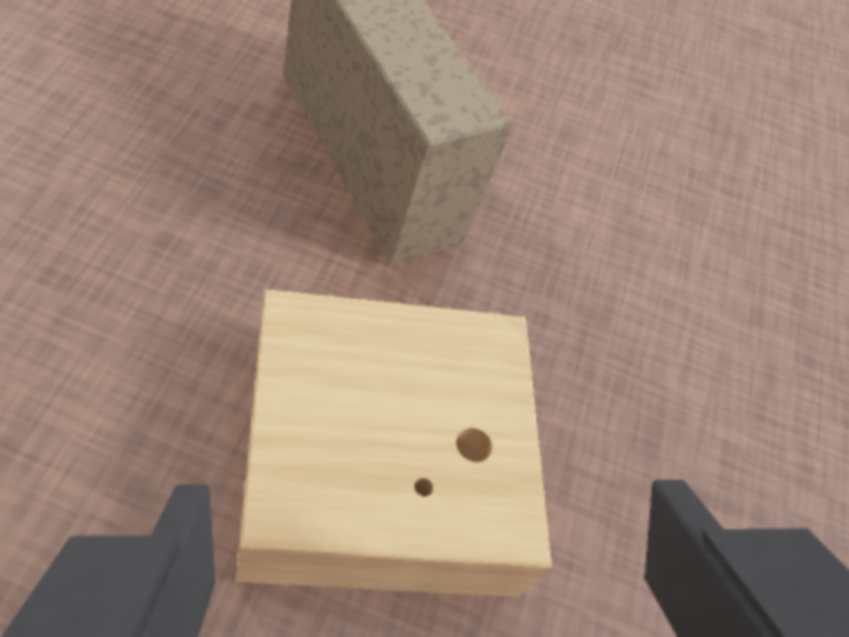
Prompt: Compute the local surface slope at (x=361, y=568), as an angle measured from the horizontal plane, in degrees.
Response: 90

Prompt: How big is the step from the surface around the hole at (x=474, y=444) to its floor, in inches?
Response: 0.4

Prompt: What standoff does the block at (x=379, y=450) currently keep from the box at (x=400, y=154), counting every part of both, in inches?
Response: 1.2

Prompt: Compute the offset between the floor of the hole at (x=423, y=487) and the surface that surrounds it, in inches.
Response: 0.3

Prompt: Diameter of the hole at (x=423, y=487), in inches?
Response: 0.2

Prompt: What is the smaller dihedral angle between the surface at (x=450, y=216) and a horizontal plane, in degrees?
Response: 90

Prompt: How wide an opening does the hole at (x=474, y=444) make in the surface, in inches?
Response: 0.4

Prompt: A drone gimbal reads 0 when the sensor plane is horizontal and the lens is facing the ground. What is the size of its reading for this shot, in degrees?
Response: 35

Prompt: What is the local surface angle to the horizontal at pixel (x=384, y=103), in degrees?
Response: 90

